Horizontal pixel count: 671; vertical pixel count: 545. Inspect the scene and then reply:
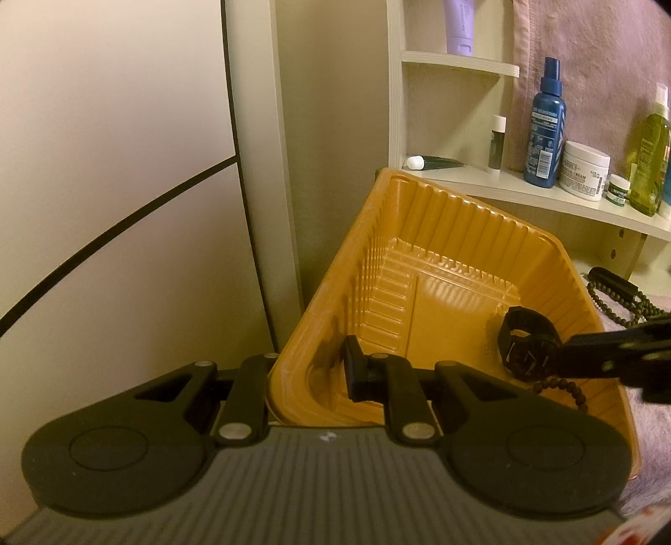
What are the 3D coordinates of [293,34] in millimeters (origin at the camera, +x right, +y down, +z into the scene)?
(-43, -302, 327)

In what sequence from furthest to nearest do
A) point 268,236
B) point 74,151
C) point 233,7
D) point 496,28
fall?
1. point 268,236
2. point 233,7
3. point 496,28
4. point 74,151

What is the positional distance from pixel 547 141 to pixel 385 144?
0.213 m

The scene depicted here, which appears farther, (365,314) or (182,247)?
(182,247)

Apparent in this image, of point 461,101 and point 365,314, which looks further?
point 461,101

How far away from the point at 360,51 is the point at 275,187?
0.222 meters

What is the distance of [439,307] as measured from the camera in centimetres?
24.5

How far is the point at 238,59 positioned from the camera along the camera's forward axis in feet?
1.079

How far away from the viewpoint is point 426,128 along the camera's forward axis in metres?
0.358

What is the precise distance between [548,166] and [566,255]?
0.105 meters

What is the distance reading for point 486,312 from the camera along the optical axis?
0.249 metres

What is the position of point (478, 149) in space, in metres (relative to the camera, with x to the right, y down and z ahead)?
(0.195, -0.148, 0.349)

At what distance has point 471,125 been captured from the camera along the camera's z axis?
0.337m

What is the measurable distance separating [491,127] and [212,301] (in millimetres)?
413

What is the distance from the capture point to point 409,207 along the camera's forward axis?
30.2 cm

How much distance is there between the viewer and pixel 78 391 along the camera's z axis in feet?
0.647

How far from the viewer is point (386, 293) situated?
24.4 cm

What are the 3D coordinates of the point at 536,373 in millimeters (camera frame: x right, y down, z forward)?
(158, 82, 187)

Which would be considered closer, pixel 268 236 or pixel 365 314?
pixel 365 314

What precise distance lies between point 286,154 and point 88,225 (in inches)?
10.90

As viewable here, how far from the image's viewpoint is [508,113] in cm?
31.0

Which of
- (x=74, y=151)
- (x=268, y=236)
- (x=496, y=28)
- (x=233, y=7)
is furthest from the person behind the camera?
(x=268, y=236)

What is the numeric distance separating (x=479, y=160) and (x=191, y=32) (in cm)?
38.6
